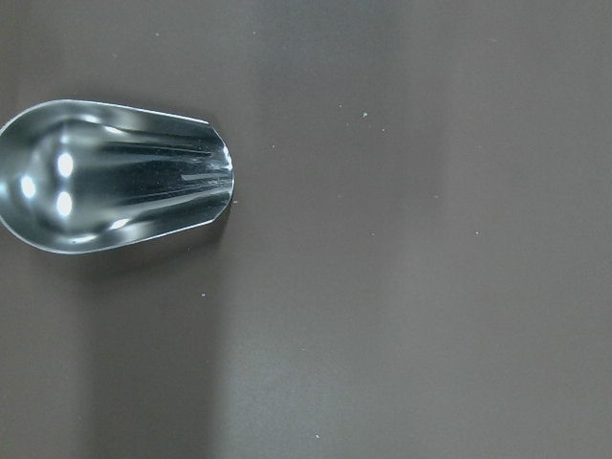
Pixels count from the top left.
From the viewpoint of this photo, the spot at (1, 276) is thirty-two centimetres away.
The spot at (307, 209) lies at roughly thirty-three centimetres from the camera.
From where the picture was taken, the spot at (87, 425) is about thirty-two centimetres away.
